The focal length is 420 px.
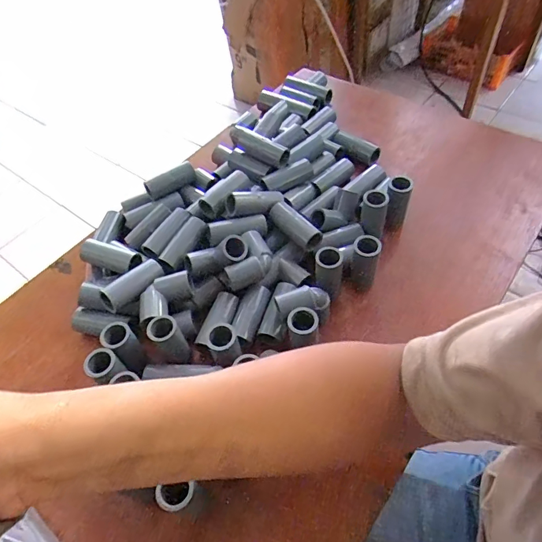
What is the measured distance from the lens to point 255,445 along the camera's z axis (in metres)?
0.261

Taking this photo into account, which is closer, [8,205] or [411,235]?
[411,235]

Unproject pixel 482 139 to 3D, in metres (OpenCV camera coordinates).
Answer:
(0.345, -0.214, 0.693)

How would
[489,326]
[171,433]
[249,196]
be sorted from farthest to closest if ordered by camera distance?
[249,196], [489,326], [171,433]

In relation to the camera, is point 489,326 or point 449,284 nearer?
point 489,326

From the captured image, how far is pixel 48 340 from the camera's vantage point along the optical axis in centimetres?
50.1

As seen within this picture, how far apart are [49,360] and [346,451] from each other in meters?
0.363

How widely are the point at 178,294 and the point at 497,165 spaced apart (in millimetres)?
524

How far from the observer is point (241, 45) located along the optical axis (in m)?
1.724

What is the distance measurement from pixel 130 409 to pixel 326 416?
0.133m

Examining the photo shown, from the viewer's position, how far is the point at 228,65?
1896 mm

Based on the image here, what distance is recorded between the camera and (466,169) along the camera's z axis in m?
0.699

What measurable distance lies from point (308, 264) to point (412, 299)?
14.1cm

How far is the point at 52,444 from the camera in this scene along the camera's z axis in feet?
0.637

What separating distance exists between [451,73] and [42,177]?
91.02 inches

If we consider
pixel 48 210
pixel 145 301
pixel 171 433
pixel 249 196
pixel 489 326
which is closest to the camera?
pixel 171 433

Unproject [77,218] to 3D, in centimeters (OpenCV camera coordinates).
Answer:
(-75.5, -20.4, 166.1)

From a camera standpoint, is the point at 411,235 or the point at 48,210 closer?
the point at 411,235

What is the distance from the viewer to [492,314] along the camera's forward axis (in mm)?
295

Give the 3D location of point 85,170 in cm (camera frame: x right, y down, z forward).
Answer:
(-78.1, -42.5, 179.2)

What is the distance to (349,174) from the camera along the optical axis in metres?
0.603

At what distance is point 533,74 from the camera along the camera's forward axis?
2286mm

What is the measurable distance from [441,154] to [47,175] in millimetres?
1651
